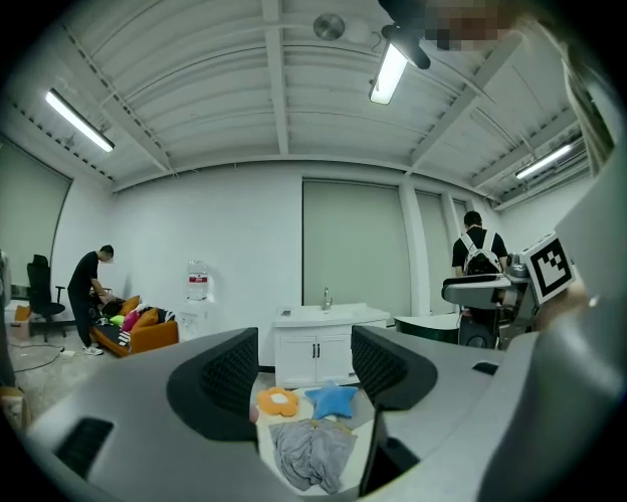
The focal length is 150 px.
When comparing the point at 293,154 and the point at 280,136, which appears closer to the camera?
the point at 280,136

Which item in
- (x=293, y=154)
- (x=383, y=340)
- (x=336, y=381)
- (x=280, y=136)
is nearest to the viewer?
(x=383, y=340)

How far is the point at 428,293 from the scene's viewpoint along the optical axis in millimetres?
1848

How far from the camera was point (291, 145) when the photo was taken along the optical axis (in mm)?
1780

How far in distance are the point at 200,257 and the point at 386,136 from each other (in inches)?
109.89

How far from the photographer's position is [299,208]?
72.52 inches

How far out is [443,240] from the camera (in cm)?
218.9

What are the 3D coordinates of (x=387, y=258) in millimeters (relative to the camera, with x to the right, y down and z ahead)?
(1046, 95, 2022)

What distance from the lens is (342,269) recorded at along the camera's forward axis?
6.264 ft

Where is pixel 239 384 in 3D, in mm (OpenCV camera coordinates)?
(-39, 71, 59)

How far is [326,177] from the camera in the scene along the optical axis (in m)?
2.059

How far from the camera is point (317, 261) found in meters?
1.890

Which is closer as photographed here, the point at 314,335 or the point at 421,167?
the point at 314,335

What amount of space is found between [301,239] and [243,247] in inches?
26.94

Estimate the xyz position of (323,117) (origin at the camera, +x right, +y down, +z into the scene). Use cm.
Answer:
(10.9, -151.9, 140.7)

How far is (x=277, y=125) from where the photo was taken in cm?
130.6

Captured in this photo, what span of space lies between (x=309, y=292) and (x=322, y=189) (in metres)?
1.425

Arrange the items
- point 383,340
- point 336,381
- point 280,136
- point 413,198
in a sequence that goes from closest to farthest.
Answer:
point 383,340
point 336,381
point 280,136
point 413,198

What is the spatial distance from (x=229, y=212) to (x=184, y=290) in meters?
1.033

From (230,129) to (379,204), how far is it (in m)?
2.250

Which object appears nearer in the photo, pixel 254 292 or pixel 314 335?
pixel 314 335

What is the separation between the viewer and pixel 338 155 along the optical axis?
1844 mm

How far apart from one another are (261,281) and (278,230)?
0.611m
